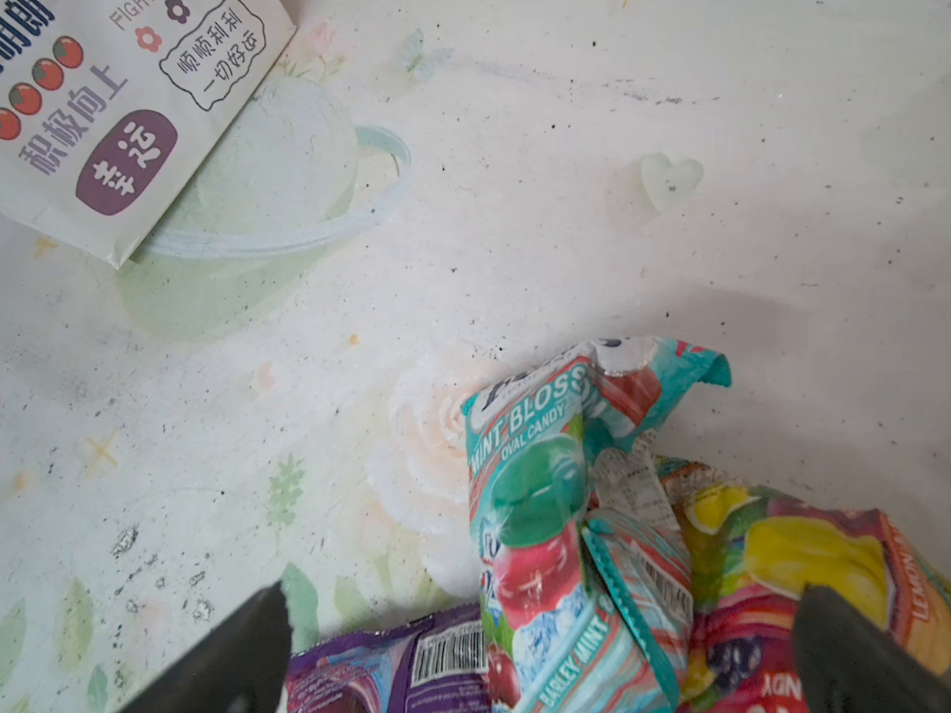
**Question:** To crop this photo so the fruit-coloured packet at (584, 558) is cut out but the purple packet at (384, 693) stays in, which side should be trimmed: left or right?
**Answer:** right

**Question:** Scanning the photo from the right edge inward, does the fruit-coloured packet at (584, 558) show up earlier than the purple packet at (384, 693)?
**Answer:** yes

